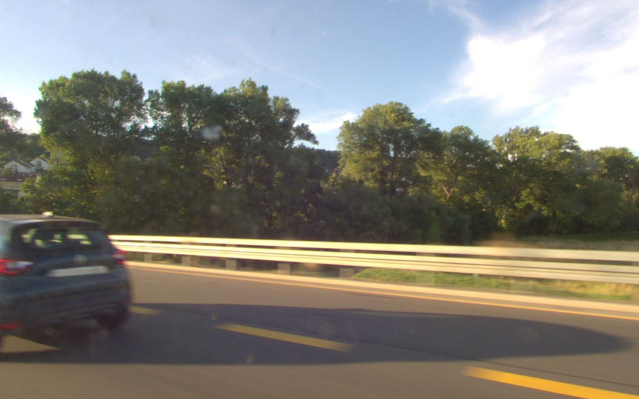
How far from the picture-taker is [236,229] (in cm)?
5714

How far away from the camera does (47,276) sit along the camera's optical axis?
4.05 meters

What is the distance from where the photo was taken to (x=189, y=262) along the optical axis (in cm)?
1338

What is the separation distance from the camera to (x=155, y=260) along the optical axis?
52.6 ft

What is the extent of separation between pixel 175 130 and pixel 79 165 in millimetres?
15918

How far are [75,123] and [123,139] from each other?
8.01m

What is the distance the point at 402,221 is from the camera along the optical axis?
3044 inches

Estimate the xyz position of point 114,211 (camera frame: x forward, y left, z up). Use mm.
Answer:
(55506, 28618, -1596)

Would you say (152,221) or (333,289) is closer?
(333,289)

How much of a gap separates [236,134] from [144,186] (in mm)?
19225

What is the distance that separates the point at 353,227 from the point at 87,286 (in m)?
64.9

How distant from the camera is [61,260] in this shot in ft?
13.7

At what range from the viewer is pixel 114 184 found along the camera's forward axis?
65462 millimetres

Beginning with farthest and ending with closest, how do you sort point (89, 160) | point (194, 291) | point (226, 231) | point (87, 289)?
point (89, 160) > point (226, 231) > point (194, 291) > point (87, 289)

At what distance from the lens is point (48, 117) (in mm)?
58906

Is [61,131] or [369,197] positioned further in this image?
[369,197]

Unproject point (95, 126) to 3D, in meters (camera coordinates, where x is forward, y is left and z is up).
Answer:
(61.40, 34.36, 10.67)

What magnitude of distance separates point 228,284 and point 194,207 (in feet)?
180

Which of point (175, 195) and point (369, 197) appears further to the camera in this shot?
point (369, 197)

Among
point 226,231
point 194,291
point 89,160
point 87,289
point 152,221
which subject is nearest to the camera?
point 87,289

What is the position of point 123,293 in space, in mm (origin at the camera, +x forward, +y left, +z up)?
(4779, 2368, -1088)

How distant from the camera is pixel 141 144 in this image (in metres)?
63.6

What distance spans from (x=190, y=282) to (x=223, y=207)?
48.4 metres
